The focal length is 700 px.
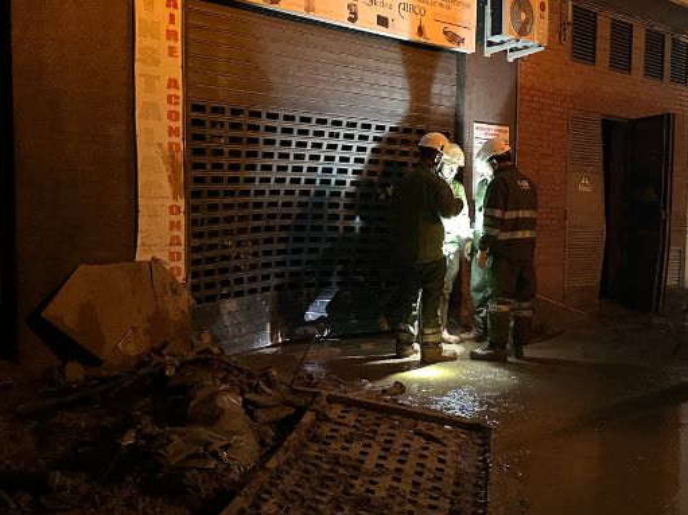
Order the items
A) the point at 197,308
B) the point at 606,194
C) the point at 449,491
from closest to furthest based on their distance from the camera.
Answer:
1. the point at 449,491
2. the point at 197,308
3. the point at 606,194

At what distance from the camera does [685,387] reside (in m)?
6.33

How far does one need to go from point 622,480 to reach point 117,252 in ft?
13.5

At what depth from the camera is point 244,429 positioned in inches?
161

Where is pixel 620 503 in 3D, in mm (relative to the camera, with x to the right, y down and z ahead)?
(1608, 1432, 4032)

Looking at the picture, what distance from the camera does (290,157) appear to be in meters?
6.97

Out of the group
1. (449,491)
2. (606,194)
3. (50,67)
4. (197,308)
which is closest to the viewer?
(449,491)

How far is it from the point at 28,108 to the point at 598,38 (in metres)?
7.51

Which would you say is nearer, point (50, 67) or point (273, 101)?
point (50, 67)

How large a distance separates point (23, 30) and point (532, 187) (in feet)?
15.3

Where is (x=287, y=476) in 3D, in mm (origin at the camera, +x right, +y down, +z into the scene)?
(-287, 1141, 3763)

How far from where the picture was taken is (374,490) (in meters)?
3.76

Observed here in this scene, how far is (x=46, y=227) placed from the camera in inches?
215

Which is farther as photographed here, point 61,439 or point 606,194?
point 606,194

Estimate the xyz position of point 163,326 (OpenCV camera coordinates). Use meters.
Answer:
(-1.45, 0.55, 5.85)

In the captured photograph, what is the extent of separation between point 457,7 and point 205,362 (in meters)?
5.10

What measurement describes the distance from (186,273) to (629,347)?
478 centimetres

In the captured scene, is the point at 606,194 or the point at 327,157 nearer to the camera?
the point at 327,157

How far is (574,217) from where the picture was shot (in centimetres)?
945

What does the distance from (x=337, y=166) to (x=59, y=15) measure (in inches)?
118

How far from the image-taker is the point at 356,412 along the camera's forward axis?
4779mm

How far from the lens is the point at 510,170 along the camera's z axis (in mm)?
6955

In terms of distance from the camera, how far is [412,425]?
4672 mm
